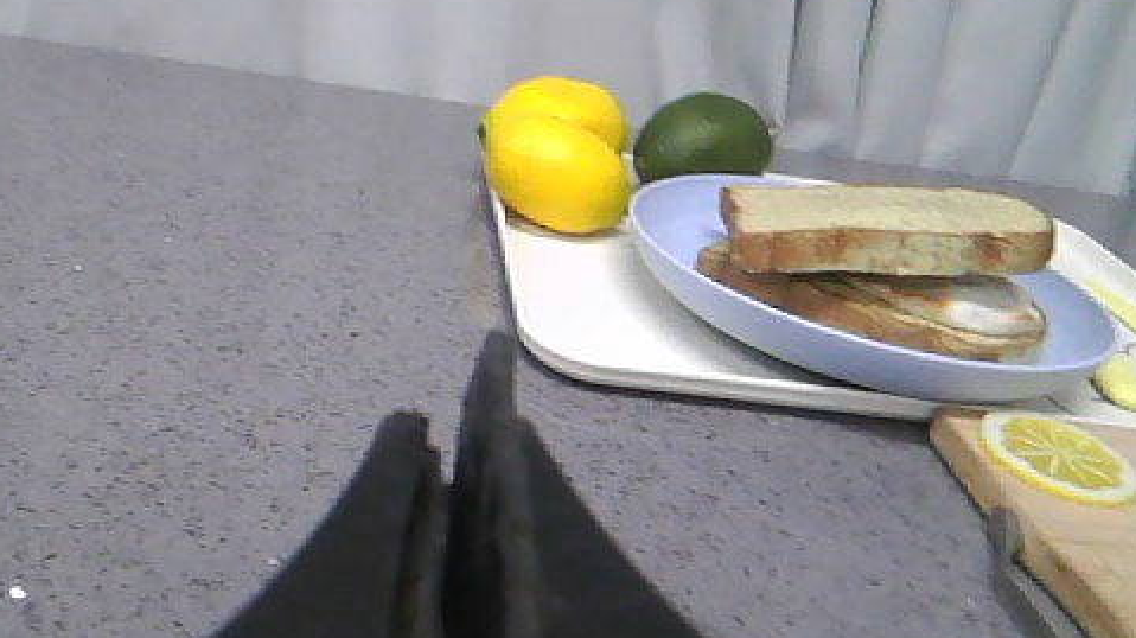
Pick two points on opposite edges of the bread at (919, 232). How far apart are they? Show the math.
Real span ~ 13.8 cm
Opposite edges: (727, 227), (1052, 236)
Span in pixels = sqrt((1052 - 727)**2 + (236 - 227)**2) = 325 px
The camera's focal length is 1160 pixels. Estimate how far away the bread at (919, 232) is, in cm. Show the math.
Distance = focal length * real span / span in pixels = 1160 * 13.8 / 325 = 49.3 cm
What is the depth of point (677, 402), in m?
0.48
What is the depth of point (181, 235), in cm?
54.7
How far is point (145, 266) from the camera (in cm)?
51.2
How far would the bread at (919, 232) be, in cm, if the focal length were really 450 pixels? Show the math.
Distance = focal length * real span / span in pixels = 450 * 13.8 / 325 = 19.1 cm
